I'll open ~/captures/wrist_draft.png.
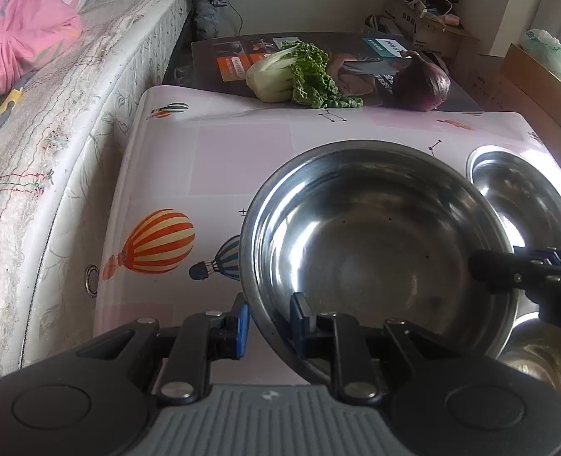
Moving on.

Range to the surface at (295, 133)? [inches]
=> The camera is 12.8 in from the surface at (295, 133).
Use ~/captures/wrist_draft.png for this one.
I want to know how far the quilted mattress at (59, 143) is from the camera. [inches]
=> Approximately 10.5 in.
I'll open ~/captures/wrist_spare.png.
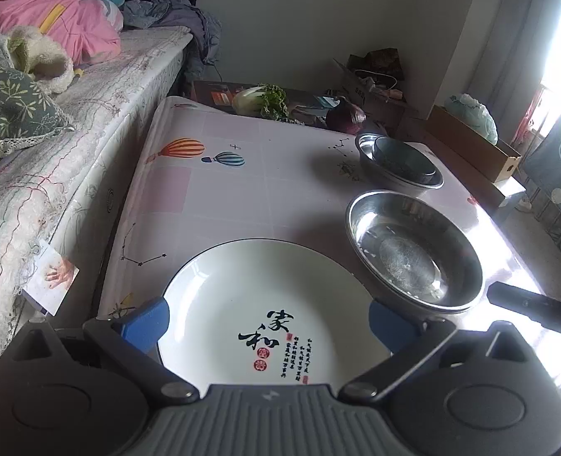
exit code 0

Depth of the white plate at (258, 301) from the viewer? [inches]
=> Looks like 10.5 in.
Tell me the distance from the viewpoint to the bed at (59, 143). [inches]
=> Somewhere near 11.2 in.
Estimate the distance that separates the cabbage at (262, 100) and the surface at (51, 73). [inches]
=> Approximately 17.8 in.
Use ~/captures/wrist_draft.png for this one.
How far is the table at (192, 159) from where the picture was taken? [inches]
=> About 11.7 in.
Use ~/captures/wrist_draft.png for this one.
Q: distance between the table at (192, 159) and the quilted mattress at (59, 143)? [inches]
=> Close to 6.3 in.
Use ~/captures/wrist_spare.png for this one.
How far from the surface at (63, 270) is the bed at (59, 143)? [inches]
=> ~6.0 in
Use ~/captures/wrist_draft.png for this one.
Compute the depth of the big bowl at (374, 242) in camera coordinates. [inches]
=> Estimated at 7.4 in.
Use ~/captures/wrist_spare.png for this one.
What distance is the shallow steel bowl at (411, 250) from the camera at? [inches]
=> 15.0 in, roughly.
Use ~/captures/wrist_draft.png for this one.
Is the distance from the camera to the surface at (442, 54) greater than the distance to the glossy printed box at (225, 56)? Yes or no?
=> yes
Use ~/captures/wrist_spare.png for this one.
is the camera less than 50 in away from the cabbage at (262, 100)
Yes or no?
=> yes
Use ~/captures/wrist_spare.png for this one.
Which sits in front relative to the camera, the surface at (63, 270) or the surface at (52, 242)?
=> The surface at (63, 270) is closer to the camera.
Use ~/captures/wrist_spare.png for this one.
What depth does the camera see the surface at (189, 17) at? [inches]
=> It's roughly 47.4 in from the lens.
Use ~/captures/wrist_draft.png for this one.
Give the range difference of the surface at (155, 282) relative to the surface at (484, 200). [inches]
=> Depth difference is 2.2 in.
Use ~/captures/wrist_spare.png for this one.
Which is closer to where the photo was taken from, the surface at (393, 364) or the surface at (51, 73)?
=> The surface at (393, 364) is closer to the camera.
